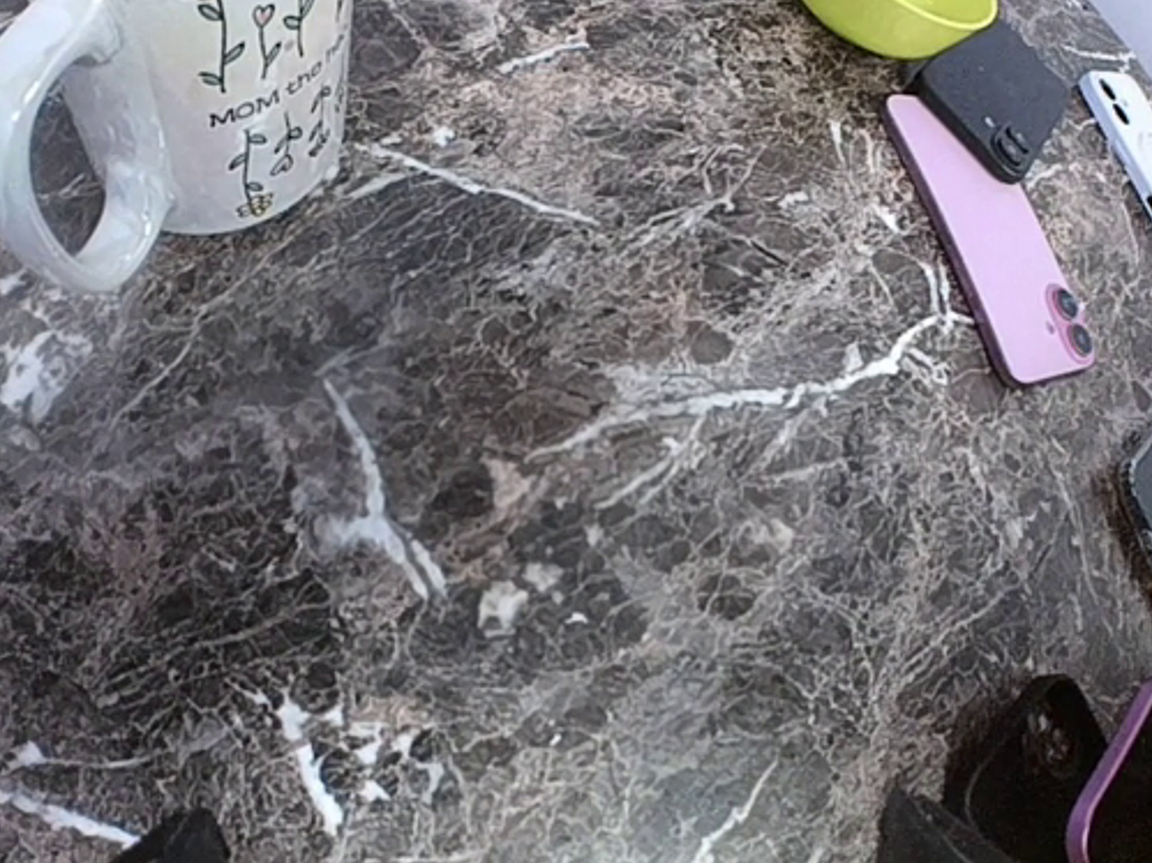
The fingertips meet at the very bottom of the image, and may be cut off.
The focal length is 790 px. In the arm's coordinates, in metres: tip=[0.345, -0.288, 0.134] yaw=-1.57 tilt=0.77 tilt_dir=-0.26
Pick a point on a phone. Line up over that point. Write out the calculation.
Phone: pixel (1028, 312)
Going straight down, the gripper lands at: (445, 776)
Gap right in the image: about 0.243 m
Gap up in the image: about 0.167 m
Image right, in the arm's axes = (cos(yaw), sin(yaw)) = (cos(-1.57), sin(-1.57)) = (0.001, -1.000)
Image up, in the arm's axes = (-sin(yaw), cos(yaw)) = (1.000, 0.001)
Move = gap right * image right + gap up * image up = 0.243 * (0.001, -1.000) + 0.167 * (1.000, 0.001) = (0.167, -0.243) m
Target = tip + move = (0.345, -0.288) + (0.167, -0.243) = (0.512, -0.531) m
Distance to move = sqrt(0.167^2 + (-0.243)^2) = 0.295 m
Lined up before moving (within 0.02 m)? 0.295 >= 0.02, so no
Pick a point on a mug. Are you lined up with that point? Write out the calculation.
Mug: pixel (197, 47)
Going straight down, the gripper lands at: (445, 776)
Gap right in the image: about -0.072 m
Gap up in the image: about 0.155 m
Image right, in the arm's axes = (cos(yaw), sin(yaw)) = (cos(-1.57), sin(-1.57)) = (0.001, -1.000)
Image up, in the arm's axes = (-sin(yaw), cos(yaw)) = (1.000, 0.001)
Move = gap right * image right + gap up * image up = -0.072 * (0.001, -1.000) + 0.155 * (1.000, 0.001) = (0.155, 0.072) m
Target = tip + move = (0.345, -0.288) + (0.155, 0.072) = (0.500, -0.216) m
Distance to move = sqrt(0.155^2 + 0.072^2) = 0.171 m
Lined up (within 0.02 m)? 0.171 >= 0.02, so no
